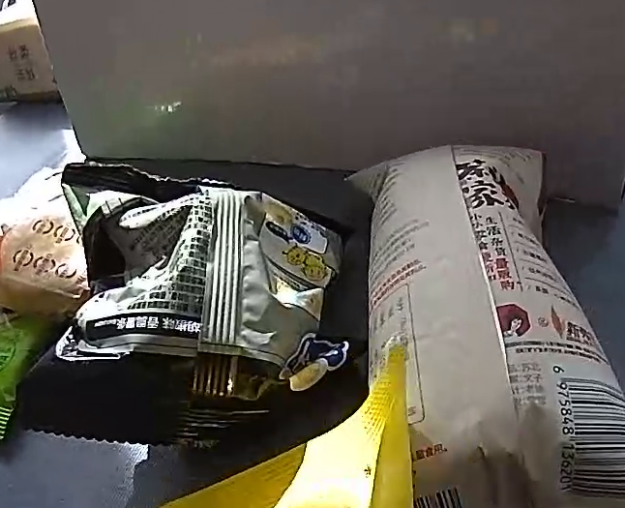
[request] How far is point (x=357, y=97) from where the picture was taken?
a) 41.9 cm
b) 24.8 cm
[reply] b
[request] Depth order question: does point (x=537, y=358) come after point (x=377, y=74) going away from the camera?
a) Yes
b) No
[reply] b
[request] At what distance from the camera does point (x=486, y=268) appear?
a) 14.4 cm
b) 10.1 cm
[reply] a
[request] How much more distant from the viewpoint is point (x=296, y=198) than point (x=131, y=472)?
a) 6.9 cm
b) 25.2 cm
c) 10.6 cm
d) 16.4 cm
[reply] c
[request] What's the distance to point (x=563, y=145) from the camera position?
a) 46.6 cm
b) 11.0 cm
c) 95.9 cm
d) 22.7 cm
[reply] d
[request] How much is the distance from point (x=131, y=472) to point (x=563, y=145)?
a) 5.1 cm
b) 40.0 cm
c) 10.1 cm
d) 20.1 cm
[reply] d
